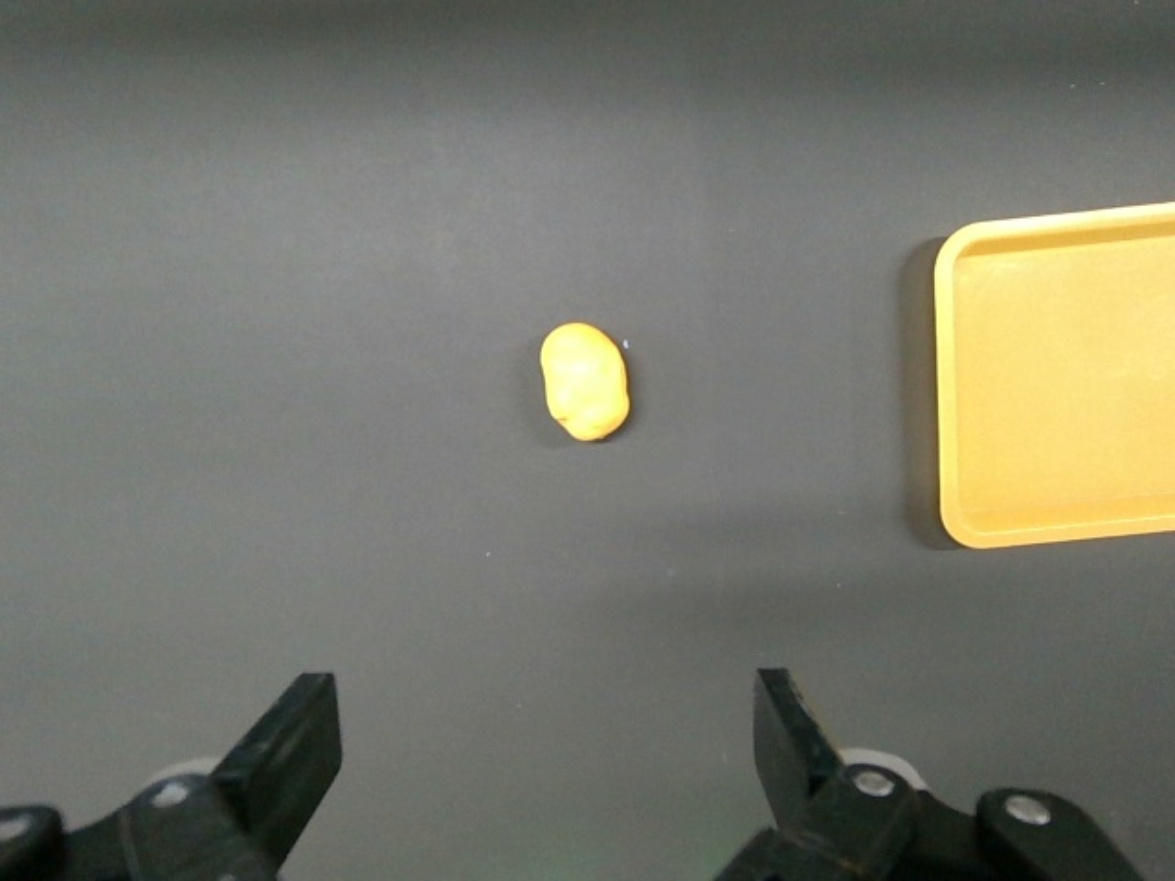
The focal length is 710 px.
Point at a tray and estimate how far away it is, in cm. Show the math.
Pixel: (1054, 307)
Edge pixels: (1053, 214), (1062, 537)
Size in the image = √((1062 - 1053)² + (537 - 214)²) = 323 px
Physical size ≈ 26.0 cm
Depth = focal length · physical size / size in the image = 710 · 26.0 / 323 = 57.2 cm
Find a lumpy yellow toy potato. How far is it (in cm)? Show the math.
Pixel: (584, 375)
Edge pixels: (576, 324), (594, 440)
Size in the image = √((594 - 576)² + (440 - 324)²) = 117 px
Physical size ≈ 9.3 cm
Depth = focal length · physical size / size in the image = 710 · 9.3 / 117 = 56.4 cm
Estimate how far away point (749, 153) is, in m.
0.570
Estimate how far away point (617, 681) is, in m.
0.640
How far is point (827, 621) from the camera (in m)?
0.629
